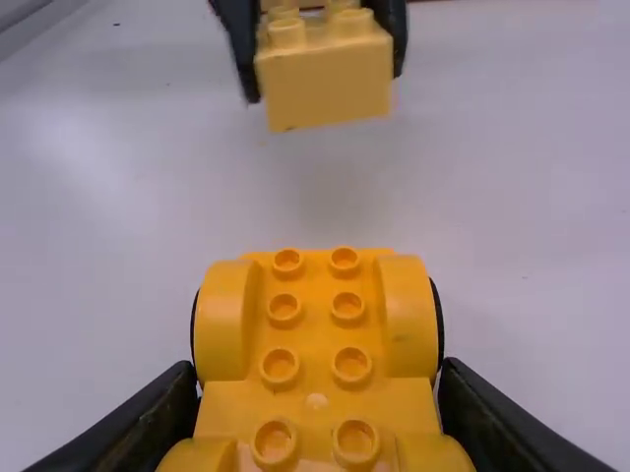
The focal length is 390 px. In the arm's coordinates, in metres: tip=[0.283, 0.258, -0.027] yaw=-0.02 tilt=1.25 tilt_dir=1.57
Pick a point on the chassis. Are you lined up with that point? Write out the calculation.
Chassis: at (315, 333)
Going straight down, the gripper lands at: (319, 381)
Gap right in the image ≈ 0.000 m
Gap up in the image ≈ 0.007 m
Image right, in the arm's axes = (cos(yaw), sin(yaw)) = (cos(-0.02), sin(-0.02)) = (1.000, -0.020)
Image up, in the arm's axes = (-sin(yaw), cos(yaw)) = (0.020, 1.000)
Move = gap right · image right + gap up · image up = 0.000 · (1.000, -0.020) + 0.007 · (0.020, 1.000) = (0.000, 0.007) m
New position = tip + move = (0.283, 0.258) + (0.000, 0.007) = (0.283, 0.265) m
Distance to move = √(0.000² + 0.007²) = 0.007 m
Lined up (within 0.02 m)? 0.007 < 0.02, so yes
